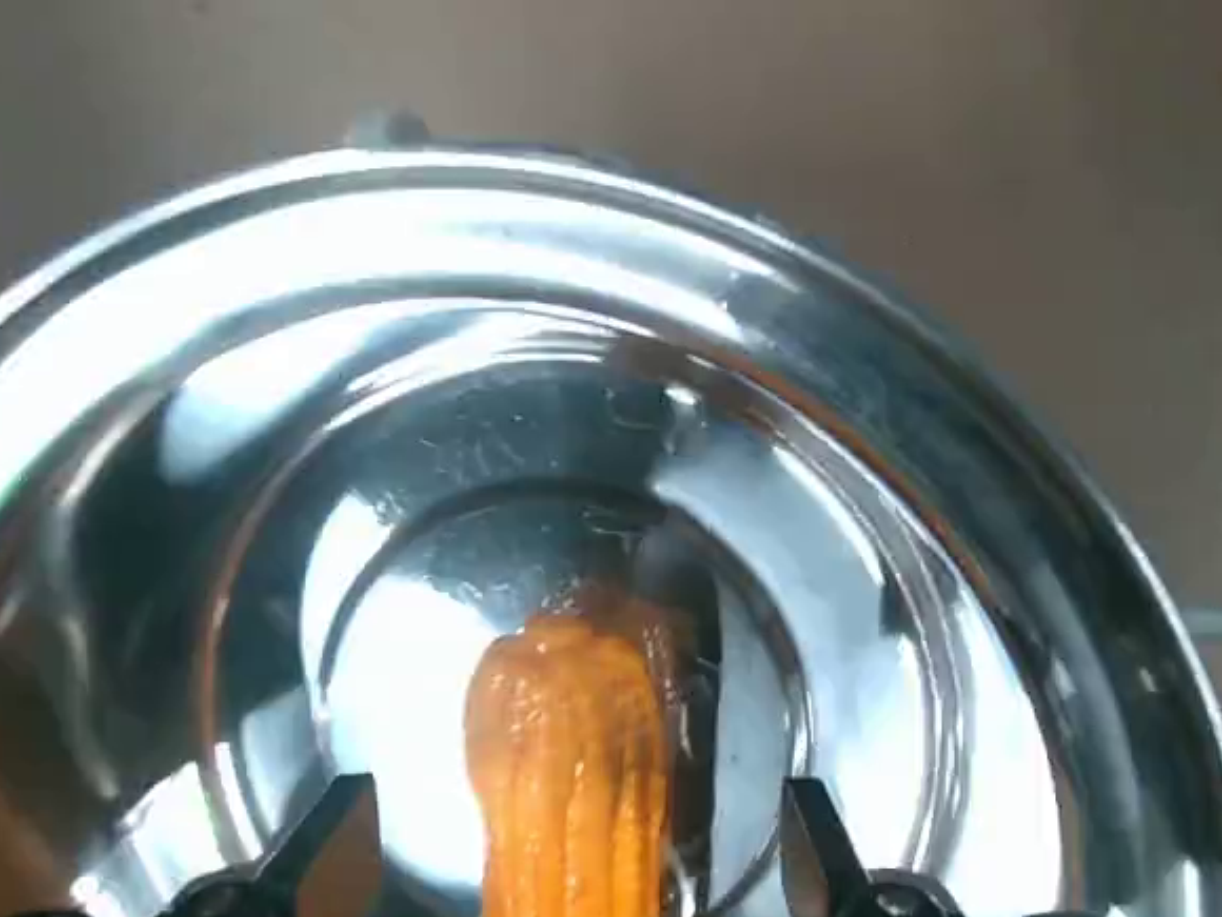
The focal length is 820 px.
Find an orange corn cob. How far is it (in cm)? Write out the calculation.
Location: (576, 759)
Opposite edges: (475, 800), (671, 800)
Size in pixels = 671 - 475 = 196 px
Real size: about 4.4 cm
Depth = focal length * real size / size in pixels = 820 * 4.4 / 196 = 18.4 cm
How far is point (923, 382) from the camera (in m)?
0.11
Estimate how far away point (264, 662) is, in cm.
21.6
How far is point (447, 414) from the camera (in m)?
0.20
